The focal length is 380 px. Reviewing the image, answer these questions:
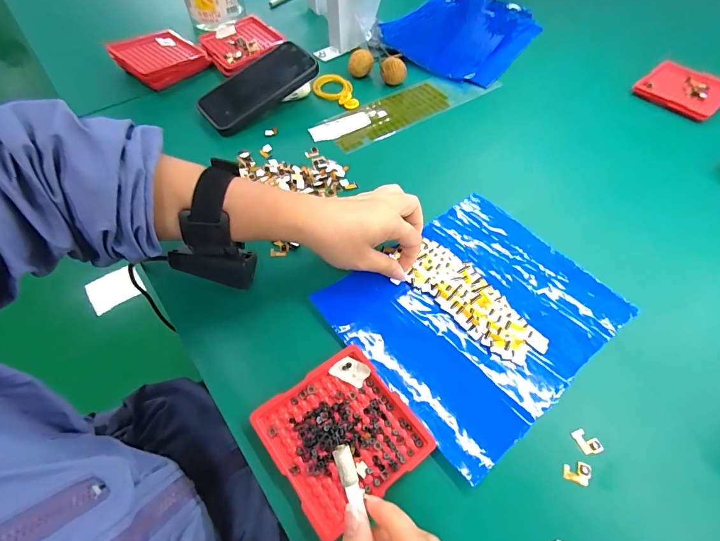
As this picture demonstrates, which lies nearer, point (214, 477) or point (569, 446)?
point (569, 446)

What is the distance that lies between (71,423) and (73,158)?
0.21m

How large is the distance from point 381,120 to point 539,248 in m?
0.26

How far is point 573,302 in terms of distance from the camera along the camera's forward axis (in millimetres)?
354

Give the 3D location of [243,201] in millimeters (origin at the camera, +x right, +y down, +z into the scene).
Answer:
(-88, -52, 287)

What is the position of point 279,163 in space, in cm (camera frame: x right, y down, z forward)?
(-9.6, -12.6, 45.0)

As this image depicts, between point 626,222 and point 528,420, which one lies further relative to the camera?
point 626,222

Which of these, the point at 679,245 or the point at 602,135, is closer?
the point at 679,245

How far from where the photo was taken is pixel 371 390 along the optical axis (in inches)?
11.96

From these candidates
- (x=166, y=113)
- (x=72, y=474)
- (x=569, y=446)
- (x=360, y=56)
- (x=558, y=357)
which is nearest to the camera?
(x=72, y=474)

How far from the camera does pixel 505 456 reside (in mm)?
280

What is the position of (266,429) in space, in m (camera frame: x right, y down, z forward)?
(-0.070, 0.118, 0.282)

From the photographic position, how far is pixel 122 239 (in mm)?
267

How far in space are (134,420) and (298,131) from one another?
14.79 inches

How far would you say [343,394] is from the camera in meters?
0.30

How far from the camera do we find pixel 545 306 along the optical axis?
351 millimetres

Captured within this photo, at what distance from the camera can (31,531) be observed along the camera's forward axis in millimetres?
182

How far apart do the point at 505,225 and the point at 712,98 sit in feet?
1.27

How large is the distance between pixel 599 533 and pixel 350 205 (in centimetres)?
28.8

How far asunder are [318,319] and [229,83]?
36.9 centimetres

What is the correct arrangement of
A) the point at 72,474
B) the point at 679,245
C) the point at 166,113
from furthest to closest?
the point at 166,113 > the point at 679,245 > the point at 72,474

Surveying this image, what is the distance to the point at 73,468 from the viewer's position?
8.48 inches

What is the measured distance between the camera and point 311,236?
11.89 inches
